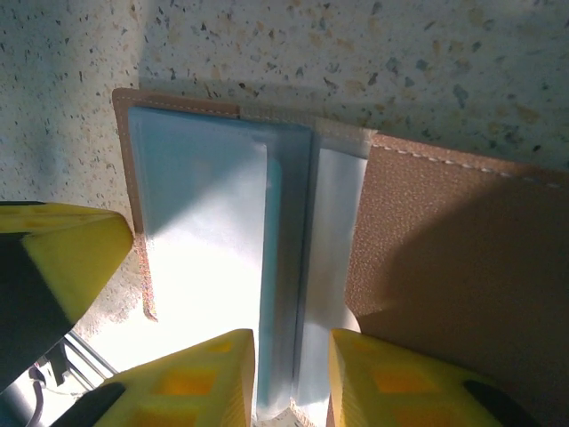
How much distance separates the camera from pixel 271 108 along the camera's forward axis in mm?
94

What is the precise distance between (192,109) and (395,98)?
0.210 feet

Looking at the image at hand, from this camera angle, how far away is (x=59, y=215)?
13.0cm

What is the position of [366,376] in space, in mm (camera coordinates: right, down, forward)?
(15, 30, 66)

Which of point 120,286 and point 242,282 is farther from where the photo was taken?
point 120,286

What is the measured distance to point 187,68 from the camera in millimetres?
107

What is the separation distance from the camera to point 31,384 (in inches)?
14.50

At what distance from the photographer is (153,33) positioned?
111 mm

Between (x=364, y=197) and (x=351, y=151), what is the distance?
1.1cm

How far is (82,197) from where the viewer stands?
179 mm

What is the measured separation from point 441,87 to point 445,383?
2.22 inches

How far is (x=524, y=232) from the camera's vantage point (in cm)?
5.8

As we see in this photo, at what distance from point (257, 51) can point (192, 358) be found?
3.01 inches

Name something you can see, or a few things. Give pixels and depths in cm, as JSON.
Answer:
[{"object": "credit cards", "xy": [274, 231], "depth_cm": 8.4}]

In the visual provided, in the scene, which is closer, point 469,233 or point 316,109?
point 469,233

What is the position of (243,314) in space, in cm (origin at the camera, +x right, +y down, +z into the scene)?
(-1.3, 2.9, 10.3)

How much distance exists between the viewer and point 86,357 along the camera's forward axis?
26.4 centimetres
